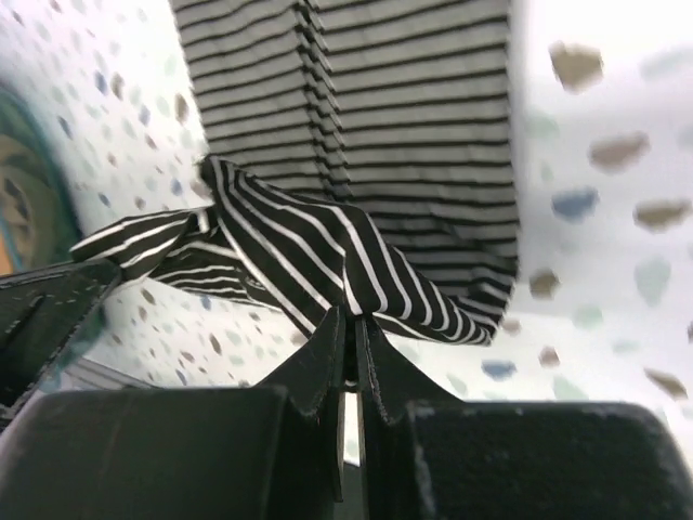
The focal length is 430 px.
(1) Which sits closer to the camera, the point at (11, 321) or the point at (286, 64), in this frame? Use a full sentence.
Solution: Depth-wise, of the point at (11, 321) and the point at (286, 64), the nearer is the point at (11, 321).
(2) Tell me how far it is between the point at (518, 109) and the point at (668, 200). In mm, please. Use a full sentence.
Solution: distance from the point at (518, 109) to the point at (668, 200) is roughly 70 mm
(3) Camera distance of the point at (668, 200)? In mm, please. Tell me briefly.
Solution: The point at (668, 200) sits 167 mm from the camera.
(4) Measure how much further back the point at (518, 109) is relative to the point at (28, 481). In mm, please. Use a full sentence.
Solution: The depth of the point at (518, 109) exceeds that of the point at (28, 481) by 154 mm.
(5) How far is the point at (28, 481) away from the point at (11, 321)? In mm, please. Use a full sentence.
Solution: Measured in 3D, the distance from the point at (28, 481) to the point at (11, 321) is 221 mm.
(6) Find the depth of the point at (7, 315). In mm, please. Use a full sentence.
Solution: The image puts the point at (7, 315) at a depth of 199 mm.
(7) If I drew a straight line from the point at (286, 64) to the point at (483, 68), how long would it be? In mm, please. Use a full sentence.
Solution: The estimated distance from the point at (483, 68) to the point at (286, 64) is 110 mm.
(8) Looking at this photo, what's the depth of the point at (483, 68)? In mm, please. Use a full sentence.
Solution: The camera sees the point at (483, 68) at a depth of 184 mm.
